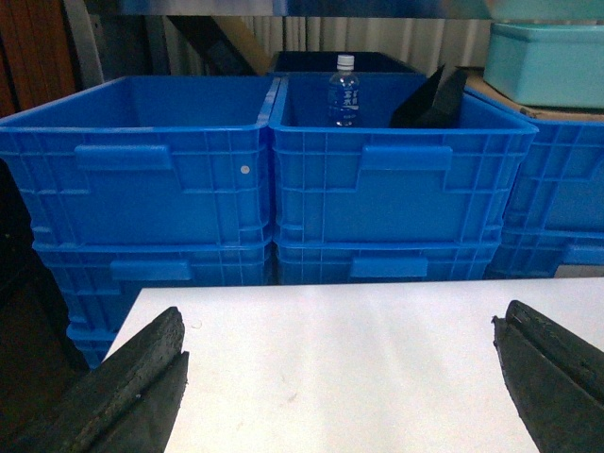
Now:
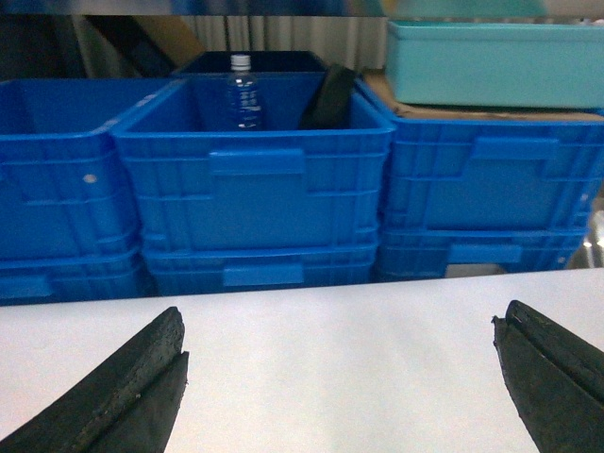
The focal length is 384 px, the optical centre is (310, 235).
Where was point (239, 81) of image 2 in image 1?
[342, 81]
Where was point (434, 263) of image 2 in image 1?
[546, 263]
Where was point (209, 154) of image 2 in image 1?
[363, 149]
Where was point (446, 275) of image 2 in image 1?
[556, 275]
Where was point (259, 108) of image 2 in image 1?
[357, 107]
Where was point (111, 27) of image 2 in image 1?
[191, 28]
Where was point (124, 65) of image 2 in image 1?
[197, 64]
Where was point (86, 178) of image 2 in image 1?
[242, 169]
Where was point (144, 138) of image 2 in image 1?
[304, 132]
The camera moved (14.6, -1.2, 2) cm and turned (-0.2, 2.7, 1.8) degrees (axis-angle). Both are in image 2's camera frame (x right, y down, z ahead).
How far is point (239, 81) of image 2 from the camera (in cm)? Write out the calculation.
In image 1: (342, 81)
Lens distortion: small
Corrected for the turn = (342, 81) rotated by (0.2, -2.7, -1.8) degrees = (319, 79)
Shift in x = 319 - 239 = 80 px
Pixels from centre = 319 - 310 = 9 px
Depth = (focal length · move right - pixels from centre · move ahead) / shift = (384 · 14.6 - 9 · 2) / 80 = (5606.4 - 18) / 80 = 5588.4 / 80 = 69.9 cm
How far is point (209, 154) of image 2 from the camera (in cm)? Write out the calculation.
In image 1: (363, 149)
Lens distortion: small
Corrected for the turn = (363, 149) rotated by (0.2, -2.7, -1.8) degrees = (342, 147)
Shift in x = 342 - 209 = 133 px
Pixels from centre = 342 - 310 = 32 px
Depth = (focal length · move right - pixels from centre · move ahead) / shift = (384 · 14.6 - 32 · 2) / 133 = (5606.4 - 64) / 133 = 5542.4 / 133 = 41.7 cm
